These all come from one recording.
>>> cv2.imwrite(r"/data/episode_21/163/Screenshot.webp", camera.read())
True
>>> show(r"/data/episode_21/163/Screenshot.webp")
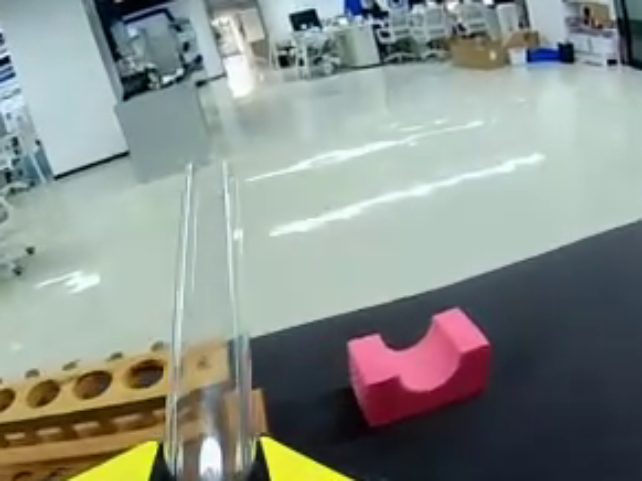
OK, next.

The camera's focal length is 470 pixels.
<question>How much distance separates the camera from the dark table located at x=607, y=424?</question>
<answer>From the lens, the dark table located at x=607, y=424 is about 0.23 meters away.</answer>
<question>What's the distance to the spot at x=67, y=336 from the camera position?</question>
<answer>The camera is separated from the spot at x=67, y=336 by 1.86 meters.</answer>
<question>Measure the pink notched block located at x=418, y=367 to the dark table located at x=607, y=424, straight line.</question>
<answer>The pink notched block located at x=418, y=367 and the dark table located at x=607, y=424 sit about 0.13 meters from each other.</answer>
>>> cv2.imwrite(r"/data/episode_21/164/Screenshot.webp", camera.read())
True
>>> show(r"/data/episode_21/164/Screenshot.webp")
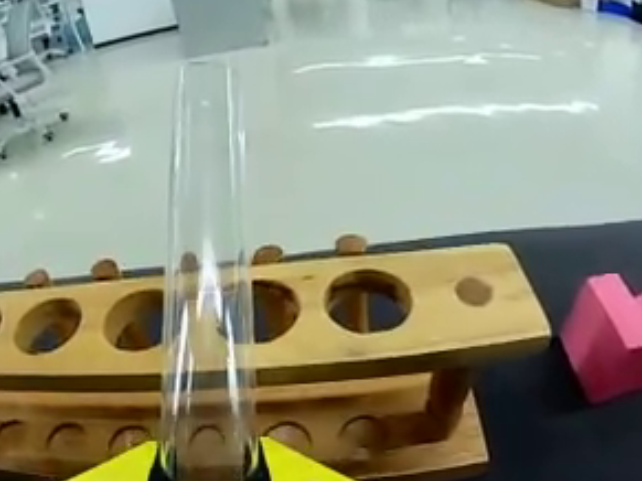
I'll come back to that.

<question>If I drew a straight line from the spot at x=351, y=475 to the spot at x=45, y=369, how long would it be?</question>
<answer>Taking depth into account, the spot at x=351, y=475 and the spot at x=45, y=369 are 0.11 meters apart.</answer>
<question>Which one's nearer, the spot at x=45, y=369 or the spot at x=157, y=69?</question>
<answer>Looking at the spot at x=45, y=369 and the spot at x=157, y=69, the camera sits closer to the spot at x=45, y=369.</answer>
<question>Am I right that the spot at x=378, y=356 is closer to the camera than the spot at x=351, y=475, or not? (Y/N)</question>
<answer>Y</answer>
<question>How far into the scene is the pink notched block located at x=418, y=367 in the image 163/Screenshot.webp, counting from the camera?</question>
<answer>The pink notched block located at x=418, y=367 in the image 163/Screenshot.webp sits 0.27 meters from the camera.</answer>
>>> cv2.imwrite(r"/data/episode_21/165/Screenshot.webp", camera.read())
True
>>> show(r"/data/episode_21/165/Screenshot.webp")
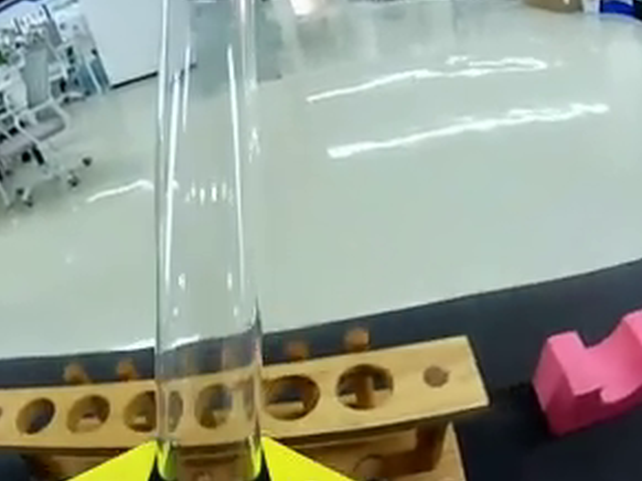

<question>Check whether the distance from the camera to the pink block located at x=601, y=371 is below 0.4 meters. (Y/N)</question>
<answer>Y</answer>
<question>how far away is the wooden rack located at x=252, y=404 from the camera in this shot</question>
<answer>The depth of the wooden rack located at x=252, y=404 is 0.10 meters.</answer>
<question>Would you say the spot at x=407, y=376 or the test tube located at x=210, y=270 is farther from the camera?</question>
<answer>Between the spot at x=407, y=376 and the test tube located at x=210, y=270, the more distant from the lens is the spot at x=407, y=376.</answer>
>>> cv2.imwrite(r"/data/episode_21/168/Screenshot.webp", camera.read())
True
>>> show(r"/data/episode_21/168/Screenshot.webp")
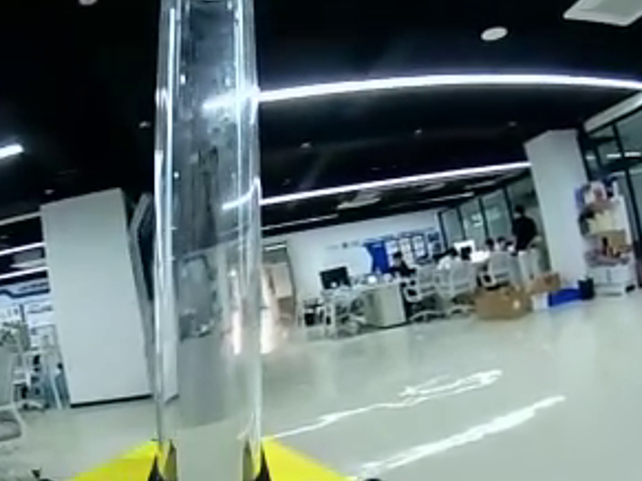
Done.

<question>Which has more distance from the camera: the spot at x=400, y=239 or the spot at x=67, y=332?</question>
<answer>Between the spot at x=67, y=332 and the spot at x=400, y=239, the one lying at greater depth is the spot at x=400, y=239.</answer>
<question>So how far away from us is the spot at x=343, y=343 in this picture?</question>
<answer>The spot at x=343, y=343 lies at roughly 6.02 meters from the camera.</answer>
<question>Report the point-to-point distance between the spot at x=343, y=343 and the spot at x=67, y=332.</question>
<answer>distance from the spot at x=343, y=343 to the spot at x=67, y=332 is roughly 3.43 meters</answer>
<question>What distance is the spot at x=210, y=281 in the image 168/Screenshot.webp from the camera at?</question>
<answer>The depth of the spot at x=210, y=281 in the image 168/Screenshot.webp is 0.10 meters.</answer>
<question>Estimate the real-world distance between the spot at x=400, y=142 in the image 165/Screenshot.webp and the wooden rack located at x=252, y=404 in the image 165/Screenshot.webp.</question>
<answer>The segment joining the spot at x=400, y=142 in the image 165/Screenshot.webp and the wooden rack located at x=252, y=404 in the image 165/Screenshot.webp has a length of 2.48 meters.</answer>
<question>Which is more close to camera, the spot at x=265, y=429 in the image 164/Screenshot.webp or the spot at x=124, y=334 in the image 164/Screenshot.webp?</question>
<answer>Comparing the spot at x=265, y=429 in the image 164/Screenshot.webp and the spot at x=124, y=334 in the image 164/Screenshot.webp, the smaller distance from the camera belongs to the spot at x=124, y=334 in the image 164/Screenshot.webp.</answer>
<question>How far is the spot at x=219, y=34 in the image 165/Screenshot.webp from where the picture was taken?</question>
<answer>The camera sees the spot at x=219, y=34 in the image 165/Screenshot.webp at a depth of 0.12 meters.</answer>
